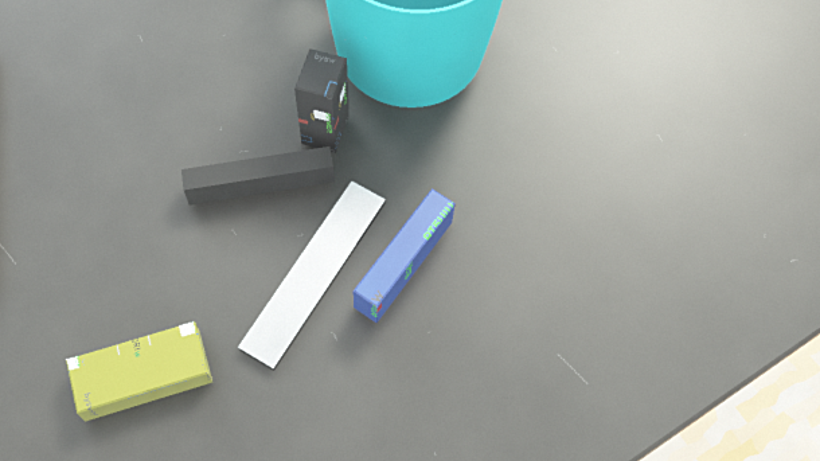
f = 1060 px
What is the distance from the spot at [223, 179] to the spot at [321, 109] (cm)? about 6.0 cm
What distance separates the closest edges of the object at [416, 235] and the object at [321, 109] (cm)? about 5.7 cm
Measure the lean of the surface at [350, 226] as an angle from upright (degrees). about 90°
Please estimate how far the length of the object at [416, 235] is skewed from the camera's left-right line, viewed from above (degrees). about 55°
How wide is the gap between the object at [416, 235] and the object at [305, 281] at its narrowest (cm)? about 1.6 cm
